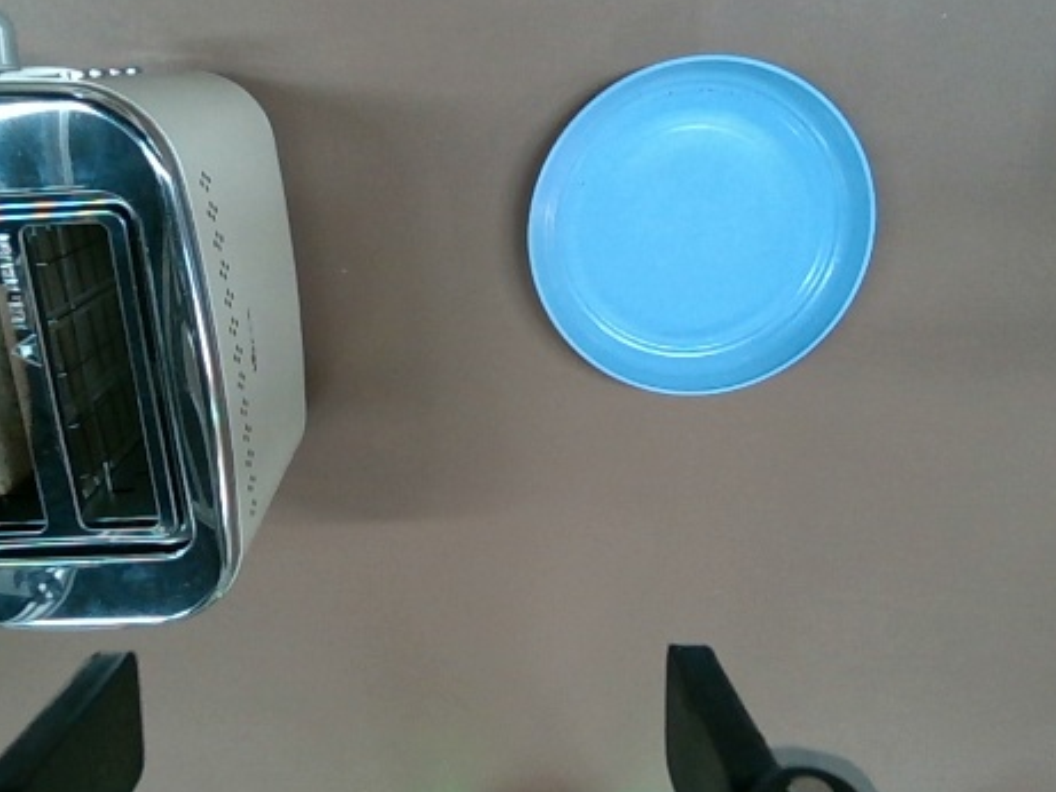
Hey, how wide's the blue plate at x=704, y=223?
About 20.0 cm across.
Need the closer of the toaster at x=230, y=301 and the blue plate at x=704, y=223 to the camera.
Going with the toaster.
